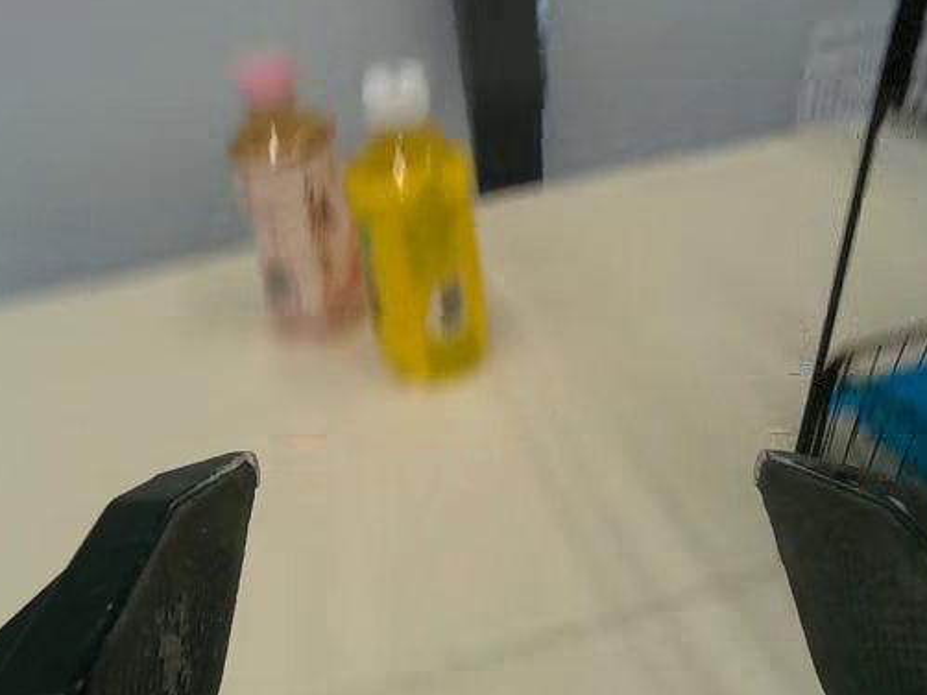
How far does the camera sit from the bottle located at <410, 178>? No need to be exact.
Approximately 325 mm
How far off is the white cap from whoever took this picture? No need to be exact.
Approximately 313 mm
What's the grasp width for the bottle located at <410, 178>? No need to be exact.
Approximately 53 mm
